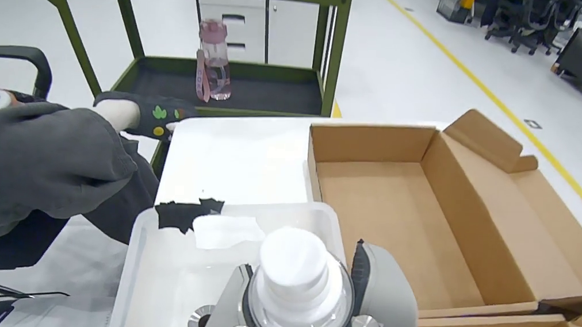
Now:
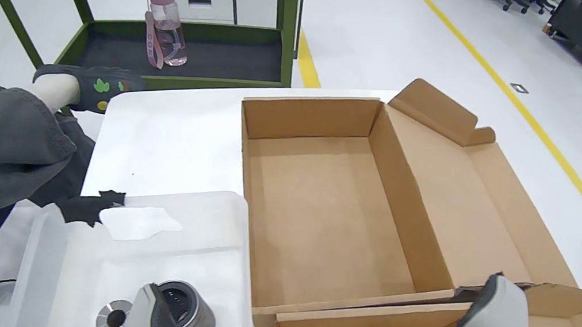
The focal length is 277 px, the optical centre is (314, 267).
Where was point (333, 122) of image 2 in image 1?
[390, 147]
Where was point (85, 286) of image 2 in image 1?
[162, 294]
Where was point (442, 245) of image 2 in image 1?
[516, 259]
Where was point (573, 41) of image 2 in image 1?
[581, 79]
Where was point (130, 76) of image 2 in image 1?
[185, 105]
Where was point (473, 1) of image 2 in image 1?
[482, 44]
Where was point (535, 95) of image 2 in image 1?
[549, 130]
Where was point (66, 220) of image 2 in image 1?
[160, 226]
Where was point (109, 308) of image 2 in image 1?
[200, 313]
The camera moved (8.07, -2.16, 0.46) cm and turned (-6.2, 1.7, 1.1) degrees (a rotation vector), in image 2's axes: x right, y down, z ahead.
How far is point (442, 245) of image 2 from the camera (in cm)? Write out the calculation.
Match in image 1: (516, 259)
Lens distortion: too large to triangulate
Depth ≈ 30.9 cm
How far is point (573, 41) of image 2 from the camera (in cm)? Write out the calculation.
Match in image 1: (581, 79)
Lens distortion: too large to triangulate
Depth ≈ 237.4 cm
